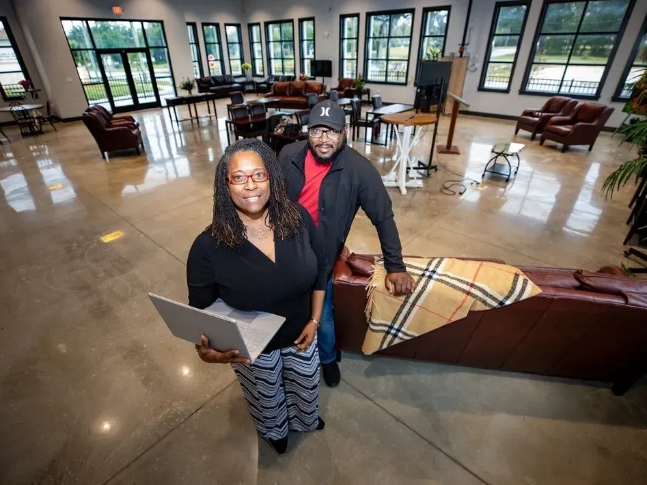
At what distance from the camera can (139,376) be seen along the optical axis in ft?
6.89

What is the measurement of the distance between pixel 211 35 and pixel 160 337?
50.3 ft

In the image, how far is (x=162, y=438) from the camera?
1756 mm

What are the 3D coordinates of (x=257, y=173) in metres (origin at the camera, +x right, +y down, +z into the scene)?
(-0.23, -0.24, 1.09)

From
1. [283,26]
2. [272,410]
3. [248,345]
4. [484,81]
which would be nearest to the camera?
[248,345]

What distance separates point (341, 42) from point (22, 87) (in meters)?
10.3

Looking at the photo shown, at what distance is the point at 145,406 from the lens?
6.29ft

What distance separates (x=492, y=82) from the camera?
9328 millimetres

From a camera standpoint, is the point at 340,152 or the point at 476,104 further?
the point at 476,104

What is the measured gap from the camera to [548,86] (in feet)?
28.0

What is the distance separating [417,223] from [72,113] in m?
11.4

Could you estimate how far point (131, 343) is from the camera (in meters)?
2.34

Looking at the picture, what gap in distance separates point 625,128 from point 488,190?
1.95m

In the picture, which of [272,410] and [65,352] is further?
[65,352]

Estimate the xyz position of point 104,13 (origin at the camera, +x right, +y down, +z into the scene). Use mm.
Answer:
(-6882, -7208, 9680)

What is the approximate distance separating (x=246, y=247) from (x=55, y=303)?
2.70m

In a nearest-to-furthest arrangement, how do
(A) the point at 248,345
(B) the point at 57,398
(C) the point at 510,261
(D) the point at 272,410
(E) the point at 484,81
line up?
1. (A) the point at 248,345
2. (D) the point at 272,410
3. (B) the point at 57,398
4. (C) the point at 510,261
5. (E) the point at 484,81

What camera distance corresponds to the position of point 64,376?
2104 millimetres

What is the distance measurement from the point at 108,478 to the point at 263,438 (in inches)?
31.6

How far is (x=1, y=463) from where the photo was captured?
5.45 ft

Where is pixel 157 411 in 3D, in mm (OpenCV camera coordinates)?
(-1020, 1038, 1892)

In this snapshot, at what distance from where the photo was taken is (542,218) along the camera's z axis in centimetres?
407

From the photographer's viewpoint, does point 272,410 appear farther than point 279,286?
Yes
